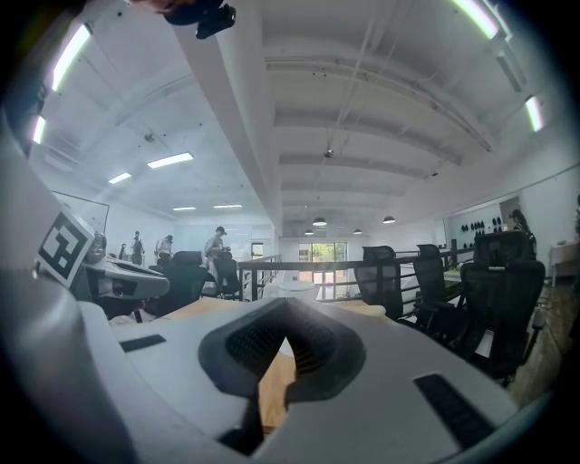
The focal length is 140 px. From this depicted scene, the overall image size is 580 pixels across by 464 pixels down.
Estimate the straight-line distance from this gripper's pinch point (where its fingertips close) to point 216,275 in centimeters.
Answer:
282.2

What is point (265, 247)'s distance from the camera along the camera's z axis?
19.580 feet

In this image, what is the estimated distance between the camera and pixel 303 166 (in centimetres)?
397.6

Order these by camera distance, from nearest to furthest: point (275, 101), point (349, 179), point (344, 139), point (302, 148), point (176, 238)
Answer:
point (275, 101)
point (344, 139)
point (302, 148)
point (349, 179)
point (176, 238)

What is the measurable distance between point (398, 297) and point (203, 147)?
15.403 ft

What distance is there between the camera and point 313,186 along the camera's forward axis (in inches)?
200.00

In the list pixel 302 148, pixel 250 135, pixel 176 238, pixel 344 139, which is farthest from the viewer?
pixel 176 238

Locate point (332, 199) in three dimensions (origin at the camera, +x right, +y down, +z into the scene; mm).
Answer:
(1901, -1303, 5851)

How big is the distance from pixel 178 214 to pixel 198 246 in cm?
226.4

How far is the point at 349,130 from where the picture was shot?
236.5 centimetres

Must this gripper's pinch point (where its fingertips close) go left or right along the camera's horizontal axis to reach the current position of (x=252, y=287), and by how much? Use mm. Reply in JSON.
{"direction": "left", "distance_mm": 379}

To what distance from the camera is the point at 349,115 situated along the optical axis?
6.961 feet

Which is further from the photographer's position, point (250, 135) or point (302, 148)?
point (302, 148)

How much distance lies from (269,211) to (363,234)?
504.1cm

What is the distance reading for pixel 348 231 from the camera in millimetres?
6331

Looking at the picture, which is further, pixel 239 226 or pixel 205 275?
pixel 239 226

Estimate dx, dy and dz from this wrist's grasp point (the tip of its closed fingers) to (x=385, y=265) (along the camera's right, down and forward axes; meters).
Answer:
(0.955, 0.301, 1.059)

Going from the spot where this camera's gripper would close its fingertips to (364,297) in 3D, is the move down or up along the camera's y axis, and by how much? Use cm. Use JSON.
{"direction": "down", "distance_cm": 57.1}

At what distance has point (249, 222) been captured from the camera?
6.04 metres

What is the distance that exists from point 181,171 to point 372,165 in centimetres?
630.0

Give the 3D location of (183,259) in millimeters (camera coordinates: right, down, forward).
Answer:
(-1199, 346, 1311)

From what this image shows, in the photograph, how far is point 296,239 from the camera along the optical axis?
6.68 metres

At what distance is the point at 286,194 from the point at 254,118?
14.494 ft

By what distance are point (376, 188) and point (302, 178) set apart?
3.14 metres

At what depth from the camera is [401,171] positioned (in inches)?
143.74

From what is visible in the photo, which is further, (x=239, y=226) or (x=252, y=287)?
(x=239, y=226)

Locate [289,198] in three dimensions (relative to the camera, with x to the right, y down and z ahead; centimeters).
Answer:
(1.2, -137.0, 591.6)
